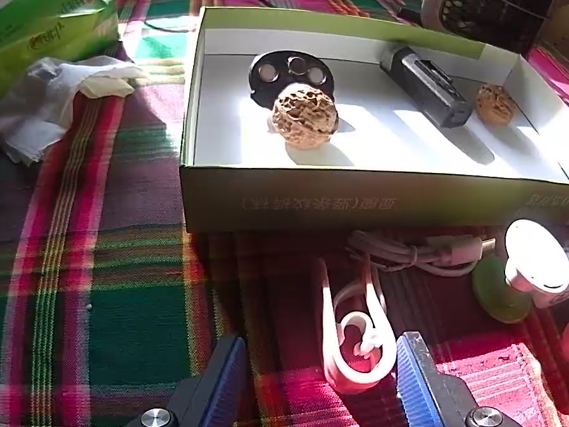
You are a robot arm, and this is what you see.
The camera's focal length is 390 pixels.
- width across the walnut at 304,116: 3.1 centimetres
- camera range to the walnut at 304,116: 16.7 centimetres
